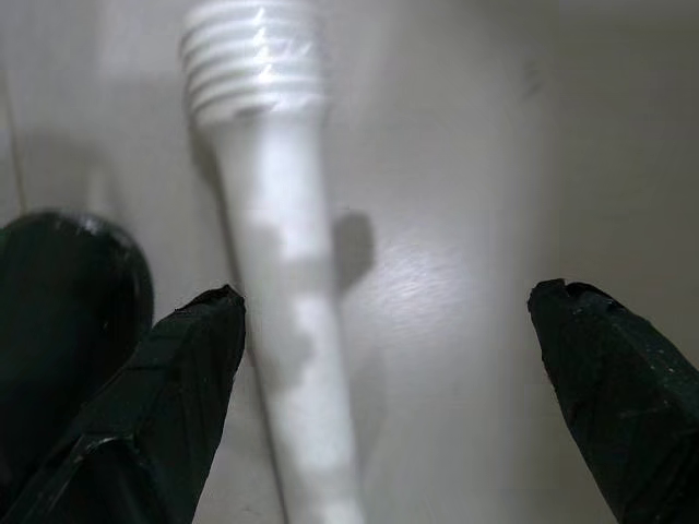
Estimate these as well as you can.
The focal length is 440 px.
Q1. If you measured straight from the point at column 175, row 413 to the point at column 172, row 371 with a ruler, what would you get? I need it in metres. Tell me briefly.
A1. Estimated: 0.006 metres.

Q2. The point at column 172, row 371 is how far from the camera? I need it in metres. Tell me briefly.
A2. Looks like 0.068 metres.

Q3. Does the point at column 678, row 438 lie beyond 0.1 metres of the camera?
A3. no

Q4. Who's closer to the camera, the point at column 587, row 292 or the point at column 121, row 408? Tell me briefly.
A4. Going with the point at column 121, row 408.

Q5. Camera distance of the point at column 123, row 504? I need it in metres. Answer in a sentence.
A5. It's about 0.061 metres away.

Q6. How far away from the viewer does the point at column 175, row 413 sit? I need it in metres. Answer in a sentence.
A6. Its depth is about 0.067 metres.

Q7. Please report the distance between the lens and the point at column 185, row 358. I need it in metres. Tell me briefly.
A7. Roughly 0.072 metres.

